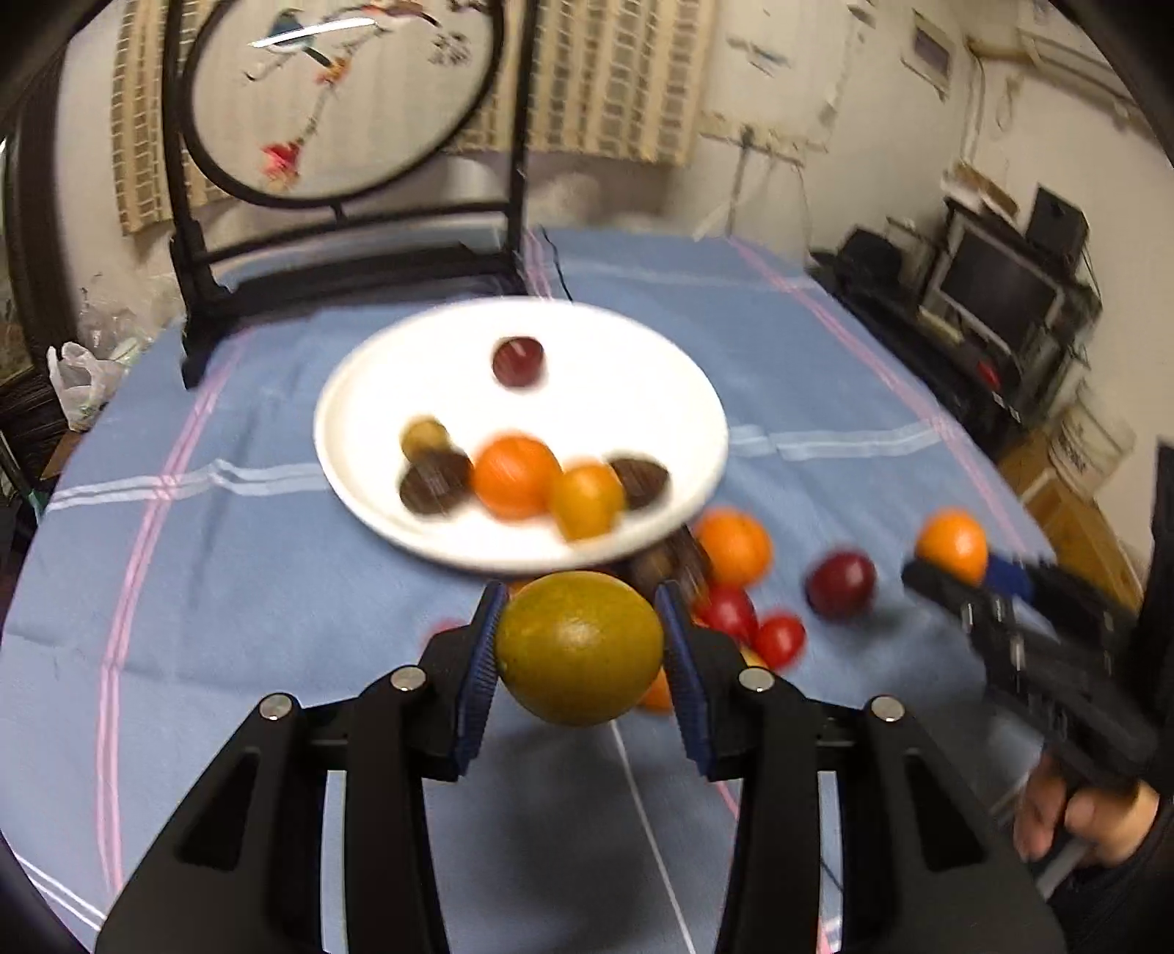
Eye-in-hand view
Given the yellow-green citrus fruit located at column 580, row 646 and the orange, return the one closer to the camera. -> yellow-green citrus fruit
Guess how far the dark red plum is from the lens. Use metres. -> 0.297
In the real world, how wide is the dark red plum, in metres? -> 0.036
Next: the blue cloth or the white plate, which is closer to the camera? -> blue cloth
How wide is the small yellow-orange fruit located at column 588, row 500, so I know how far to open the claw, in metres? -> 0.035
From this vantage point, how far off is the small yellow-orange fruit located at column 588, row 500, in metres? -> 0.202
